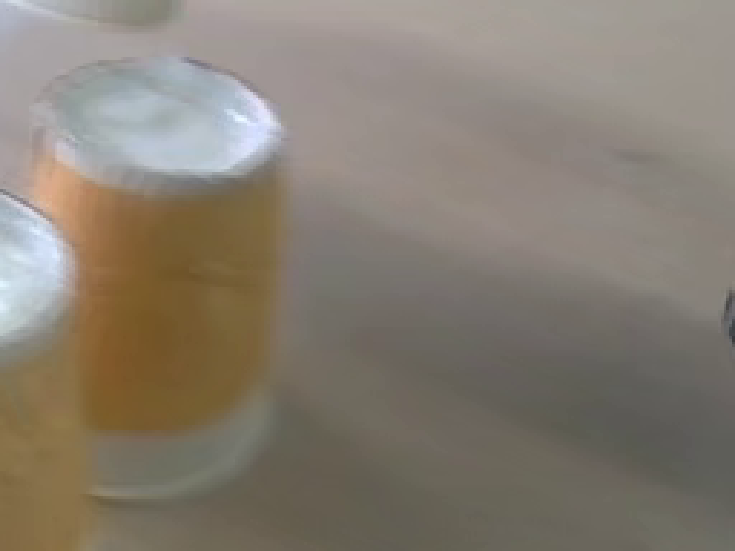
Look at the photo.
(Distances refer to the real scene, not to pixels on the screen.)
measured distance the spot at pixel [647, 187] to the spot at pixel [84, 159]	27 cm
depth reading for the spot at pixel [167, 285]	24 cm
viewer distance to the spot at pixel [188, 345]	25 cm
camera range to the spot at pixel [196, 84]	26 cm
camera-to-spot at pixel [84, 159] distance	23 cm
the spot at pixel [647, 187] observed depth	44 cm
the spot at pixel [325, 411] vs the spot at pixel [219, 187] closest	The spot at pixel [219, 187]
